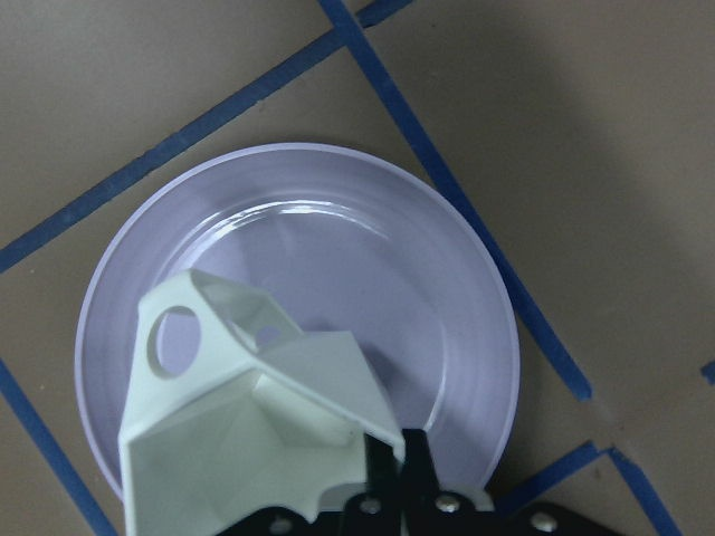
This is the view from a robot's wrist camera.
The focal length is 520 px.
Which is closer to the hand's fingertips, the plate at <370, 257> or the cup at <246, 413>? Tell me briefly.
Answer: That would be the cup.
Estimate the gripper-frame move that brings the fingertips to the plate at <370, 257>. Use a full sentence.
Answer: The gripper should go 0.008 m left, 0.054 m up and 0.096 m forward.
